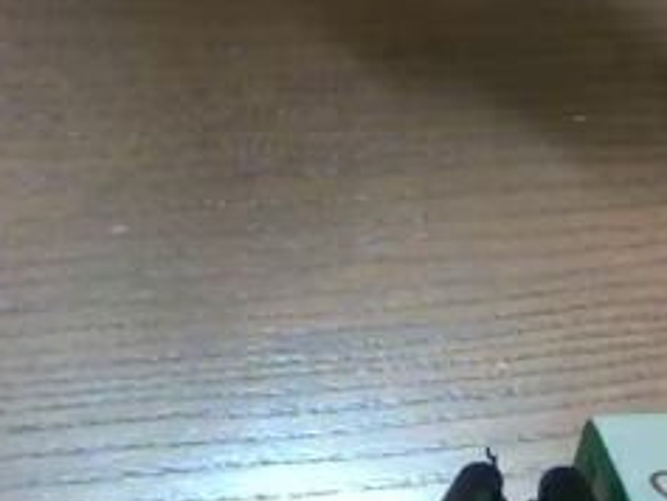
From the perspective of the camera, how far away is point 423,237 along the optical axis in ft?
0.66

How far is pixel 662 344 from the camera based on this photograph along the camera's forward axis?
0.21 meters

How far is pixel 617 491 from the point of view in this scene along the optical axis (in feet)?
0.32

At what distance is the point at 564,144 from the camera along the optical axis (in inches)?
7.94

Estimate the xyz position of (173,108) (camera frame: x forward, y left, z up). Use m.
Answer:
(0.197, 0.032, 0.029)

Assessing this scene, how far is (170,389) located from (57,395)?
0.02m

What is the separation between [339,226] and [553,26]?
0.215 feet

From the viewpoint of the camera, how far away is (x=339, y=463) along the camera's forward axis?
20.5 cm

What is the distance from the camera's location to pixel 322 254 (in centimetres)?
20.1

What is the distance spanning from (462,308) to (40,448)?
0.295ft

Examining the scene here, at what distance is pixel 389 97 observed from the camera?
0.652 feet

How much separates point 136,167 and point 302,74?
0.04m

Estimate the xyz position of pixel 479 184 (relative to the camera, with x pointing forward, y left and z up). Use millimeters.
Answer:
(201, -33, 15)

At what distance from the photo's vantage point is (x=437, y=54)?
7.82 inches

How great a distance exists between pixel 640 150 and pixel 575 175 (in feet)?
0.06

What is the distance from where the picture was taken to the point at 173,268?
19.9 cm

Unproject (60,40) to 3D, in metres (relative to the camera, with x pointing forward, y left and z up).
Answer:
(0.195, 0.053, 0.042)

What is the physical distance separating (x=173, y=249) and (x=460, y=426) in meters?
0.07
